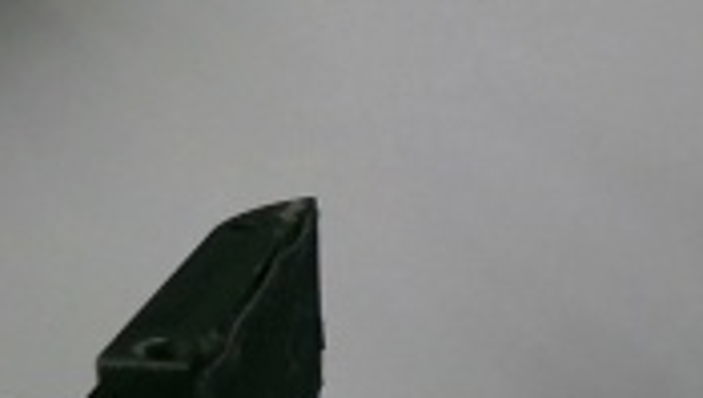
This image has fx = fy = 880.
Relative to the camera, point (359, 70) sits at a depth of 278 mm.
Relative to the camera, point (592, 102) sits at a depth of 234 mm.
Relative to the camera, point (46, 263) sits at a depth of 280 mm.
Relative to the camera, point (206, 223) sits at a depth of 264 mm.
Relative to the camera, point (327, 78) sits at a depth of 282 mm.
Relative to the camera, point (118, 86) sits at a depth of 321 mm.
